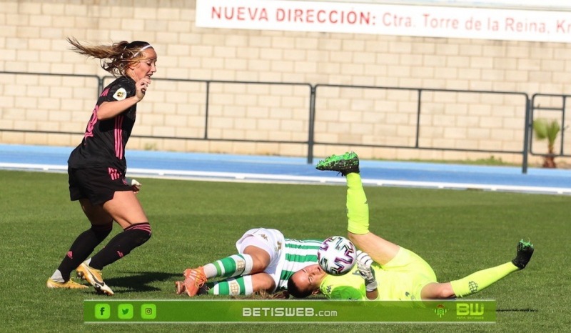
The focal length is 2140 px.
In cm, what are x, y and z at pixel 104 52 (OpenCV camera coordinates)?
(-131, -83, 1555)

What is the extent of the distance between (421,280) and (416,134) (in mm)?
33383

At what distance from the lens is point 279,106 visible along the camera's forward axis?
48969mm

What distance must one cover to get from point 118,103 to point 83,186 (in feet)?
2.48

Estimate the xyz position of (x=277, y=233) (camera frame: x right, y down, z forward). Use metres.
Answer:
(-0.06, 0.51, 16.50)

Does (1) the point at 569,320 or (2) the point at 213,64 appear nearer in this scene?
(1) the point at 569,320

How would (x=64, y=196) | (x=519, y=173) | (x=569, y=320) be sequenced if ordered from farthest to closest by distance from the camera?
(x=519, y=173) → (x=64, y=196) → (x=569, y=320)

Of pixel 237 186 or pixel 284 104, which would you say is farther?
pixel 284 104

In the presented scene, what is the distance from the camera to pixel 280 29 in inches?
1940

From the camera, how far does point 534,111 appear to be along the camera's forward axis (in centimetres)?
4866

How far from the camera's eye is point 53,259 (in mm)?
19016

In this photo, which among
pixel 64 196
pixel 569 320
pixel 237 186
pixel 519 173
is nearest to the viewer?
pixel 569 320

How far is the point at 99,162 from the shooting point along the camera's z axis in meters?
15.2

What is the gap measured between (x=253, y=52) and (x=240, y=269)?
3388 cm

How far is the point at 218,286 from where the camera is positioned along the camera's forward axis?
52.1 ft

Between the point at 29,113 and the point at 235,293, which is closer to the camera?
the point at 235,293

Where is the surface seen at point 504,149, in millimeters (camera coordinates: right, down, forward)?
(4984, -381, 48656)

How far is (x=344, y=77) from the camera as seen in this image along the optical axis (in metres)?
49.3

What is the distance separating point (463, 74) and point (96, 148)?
34248 mm

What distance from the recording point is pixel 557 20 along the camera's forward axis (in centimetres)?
4906

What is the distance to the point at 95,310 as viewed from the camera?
14180mm

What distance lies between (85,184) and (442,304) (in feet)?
8.73

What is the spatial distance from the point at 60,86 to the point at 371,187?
14.1m
